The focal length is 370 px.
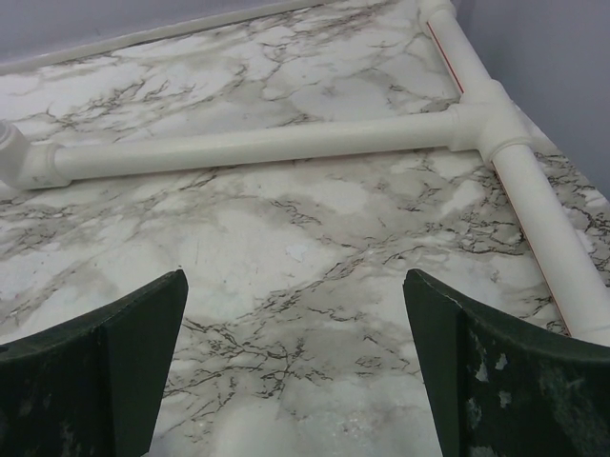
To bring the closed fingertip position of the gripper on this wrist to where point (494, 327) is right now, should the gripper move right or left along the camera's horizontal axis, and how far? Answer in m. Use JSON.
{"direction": "right", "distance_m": 0.049}

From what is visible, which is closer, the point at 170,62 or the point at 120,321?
the point at 120,321

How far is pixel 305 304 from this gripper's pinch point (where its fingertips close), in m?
0.084

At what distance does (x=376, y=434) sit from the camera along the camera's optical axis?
0.613 feet

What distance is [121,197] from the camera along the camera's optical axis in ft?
0.947

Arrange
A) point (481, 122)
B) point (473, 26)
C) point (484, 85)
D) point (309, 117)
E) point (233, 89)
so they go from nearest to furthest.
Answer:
point (481, 122) < point (484, 85) < point (309, 117) < point (233, 89) < point (473, 26)

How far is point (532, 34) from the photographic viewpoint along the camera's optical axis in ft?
1.051

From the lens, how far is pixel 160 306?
0.410 feet

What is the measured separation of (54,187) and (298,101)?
0.703 feet

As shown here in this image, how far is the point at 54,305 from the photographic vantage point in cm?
24.0

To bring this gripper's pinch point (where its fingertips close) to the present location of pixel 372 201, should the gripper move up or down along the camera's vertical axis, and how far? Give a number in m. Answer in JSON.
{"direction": "up", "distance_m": 0.041}

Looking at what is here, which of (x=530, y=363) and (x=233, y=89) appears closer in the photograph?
(x=530, y=363)

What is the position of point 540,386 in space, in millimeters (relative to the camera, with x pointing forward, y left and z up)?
(61, -39, -26)

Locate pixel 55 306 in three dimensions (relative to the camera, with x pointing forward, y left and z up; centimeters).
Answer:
(24.0, 16.4, -4.9)

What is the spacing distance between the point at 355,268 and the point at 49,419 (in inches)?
7.35

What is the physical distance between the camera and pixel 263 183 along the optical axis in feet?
0.937

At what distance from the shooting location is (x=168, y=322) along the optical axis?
0.428 feet

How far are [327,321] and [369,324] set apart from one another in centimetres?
2.5

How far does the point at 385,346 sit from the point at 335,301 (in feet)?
0.129

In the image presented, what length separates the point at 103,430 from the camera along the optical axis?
0.295 feet

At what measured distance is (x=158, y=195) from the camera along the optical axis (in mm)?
287

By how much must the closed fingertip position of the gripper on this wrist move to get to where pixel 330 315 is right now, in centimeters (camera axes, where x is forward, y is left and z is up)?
(7.5, -1.9, -3.1)

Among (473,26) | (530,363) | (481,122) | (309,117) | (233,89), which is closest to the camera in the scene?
(530,363)

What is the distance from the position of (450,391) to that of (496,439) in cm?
2.5

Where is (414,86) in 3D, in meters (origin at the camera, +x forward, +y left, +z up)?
(0.339, -0.097, 0.132)

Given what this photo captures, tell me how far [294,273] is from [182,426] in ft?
0.345

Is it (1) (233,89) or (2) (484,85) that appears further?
(1) (233,89)
